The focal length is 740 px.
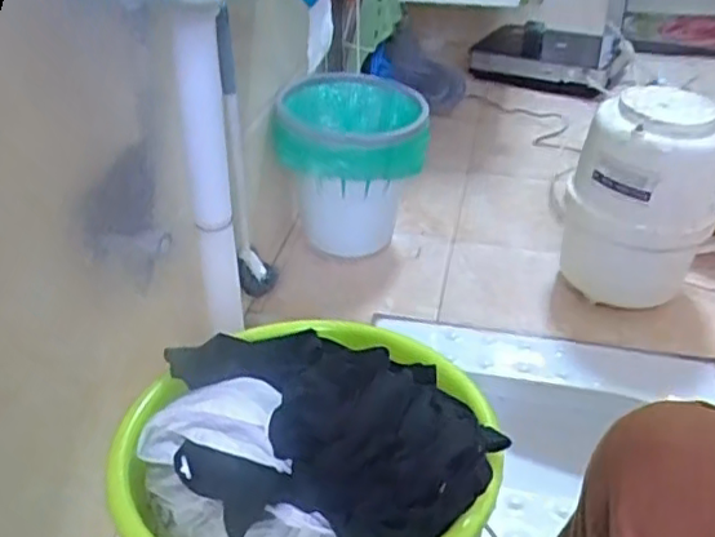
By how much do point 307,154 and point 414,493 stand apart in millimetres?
816

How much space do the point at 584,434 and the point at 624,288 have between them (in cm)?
28.6

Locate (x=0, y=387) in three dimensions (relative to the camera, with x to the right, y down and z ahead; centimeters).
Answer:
(-31.4, 10.5, 65.0)

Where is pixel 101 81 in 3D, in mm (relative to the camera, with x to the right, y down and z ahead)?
(-253, -185, 731)

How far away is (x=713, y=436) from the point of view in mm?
405

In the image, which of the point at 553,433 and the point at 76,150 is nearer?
the point at 76,150

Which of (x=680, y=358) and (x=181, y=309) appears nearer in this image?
(x=181, y=309)

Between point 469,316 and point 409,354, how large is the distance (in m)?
0.554

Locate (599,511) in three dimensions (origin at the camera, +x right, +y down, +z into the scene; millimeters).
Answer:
(137, 138, 419)

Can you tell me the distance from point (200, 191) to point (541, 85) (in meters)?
1.366

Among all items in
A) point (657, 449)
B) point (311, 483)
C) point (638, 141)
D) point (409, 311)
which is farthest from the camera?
point (409, 311)

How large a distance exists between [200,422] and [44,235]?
251 millimetres

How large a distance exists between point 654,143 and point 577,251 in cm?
22.8

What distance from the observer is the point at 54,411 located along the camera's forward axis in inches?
28.51

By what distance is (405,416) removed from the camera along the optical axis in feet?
1.750

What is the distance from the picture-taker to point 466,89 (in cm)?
168.6

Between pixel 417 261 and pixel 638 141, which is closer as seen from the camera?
pixel 638 141

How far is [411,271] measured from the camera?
124.6cm

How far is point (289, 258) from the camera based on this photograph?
139.2 centimetres

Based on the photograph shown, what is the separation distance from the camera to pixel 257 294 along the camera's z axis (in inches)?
46.33

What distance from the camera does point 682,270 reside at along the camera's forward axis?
1.245 meters

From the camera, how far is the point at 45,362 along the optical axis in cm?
69.8

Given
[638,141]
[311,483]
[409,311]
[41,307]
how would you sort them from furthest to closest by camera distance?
1. [409,311]
2. [638,141]
3. [41,307]
4. [311,483]
